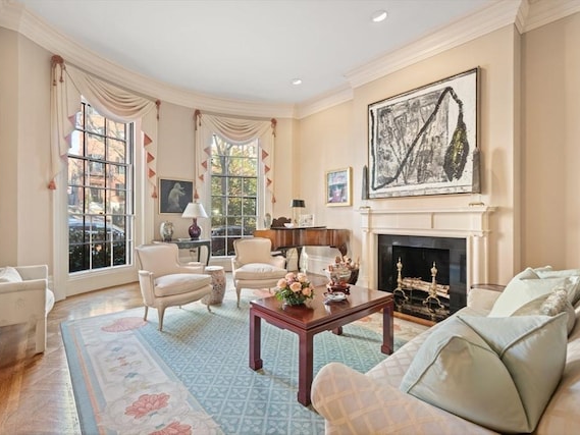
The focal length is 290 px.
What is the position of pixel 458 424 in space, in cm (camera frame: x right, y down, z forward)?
(53, 65, 93)

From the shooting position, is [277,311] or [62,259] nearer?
[277,311]

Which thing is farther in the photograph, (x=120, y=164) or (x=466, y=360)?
(x=120, y=164)

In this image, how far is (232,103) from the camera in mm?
5970

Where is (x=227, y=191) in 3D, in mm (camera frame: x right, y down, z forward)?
(-1321, -561, 6198)

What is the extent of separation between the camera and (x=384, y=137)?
428 cm

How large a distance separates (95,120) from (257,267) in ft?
11.6

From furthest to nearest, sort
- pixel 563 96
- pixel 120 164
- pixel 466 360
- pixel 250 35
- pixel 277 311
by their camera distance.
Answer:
pixel 120 164, pixel 250 35, pixel 563 96, pixel 277 311, pixel 466 360

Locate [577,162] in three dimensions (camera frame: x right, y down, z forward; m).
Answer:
(2.91, -0.56, 3.02)

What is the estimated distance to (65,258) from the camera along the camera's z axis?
416 centimetres

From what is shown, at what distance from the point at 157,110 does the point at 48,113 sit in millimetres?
1638

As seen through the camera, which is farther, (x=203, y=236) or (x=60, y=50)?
(x=203, y=236)

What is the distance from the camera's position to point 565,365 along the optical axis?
1010mm

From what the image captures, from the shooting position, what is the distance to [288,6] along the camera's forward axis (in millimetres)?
3246

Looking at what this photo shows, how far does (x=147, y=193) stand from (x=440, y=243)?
4714mm

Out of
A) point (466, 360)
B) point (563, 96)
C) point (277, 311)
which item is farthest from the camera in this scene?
point (563, 96)

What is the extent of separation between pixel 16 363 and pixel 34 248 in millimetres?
1849

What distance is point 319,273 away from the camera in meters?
5.82

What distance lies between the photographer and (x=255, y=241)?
4478 millimetres

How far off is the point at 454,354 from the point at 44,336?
3.28 m

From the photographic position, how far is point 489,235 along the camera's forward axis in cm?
335

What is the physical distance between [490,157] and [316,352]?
2849 mm

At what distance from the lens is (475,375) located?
0.93 meters
